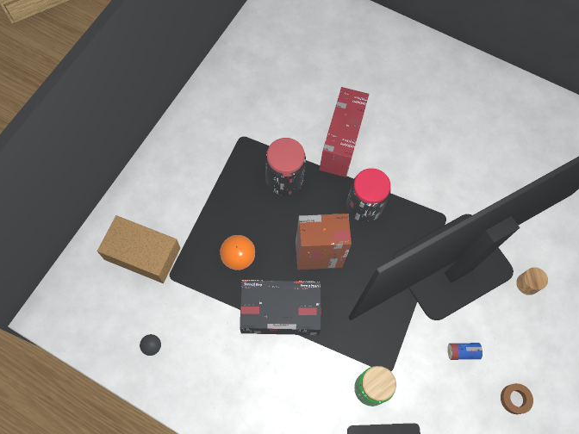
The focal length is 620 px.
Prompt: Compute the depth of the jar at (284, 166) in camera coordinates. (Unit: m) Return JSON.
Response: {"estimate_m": 1.28}

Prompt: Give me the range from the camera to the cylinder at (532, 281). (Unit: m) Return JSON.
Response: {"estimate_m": 1.29}

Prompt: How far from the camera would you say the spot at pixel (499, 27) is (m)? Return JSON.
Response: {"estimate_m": 1.46}

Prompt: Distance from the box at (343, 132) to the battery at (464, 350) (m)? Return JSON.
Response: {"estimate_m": 0.52}

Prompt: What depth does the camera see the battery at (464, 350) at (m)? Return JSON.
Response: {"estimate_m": 1.25}

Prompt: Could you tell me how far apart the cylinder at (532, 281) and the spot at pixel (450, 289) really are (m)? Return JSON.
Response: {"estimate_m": 0.16}

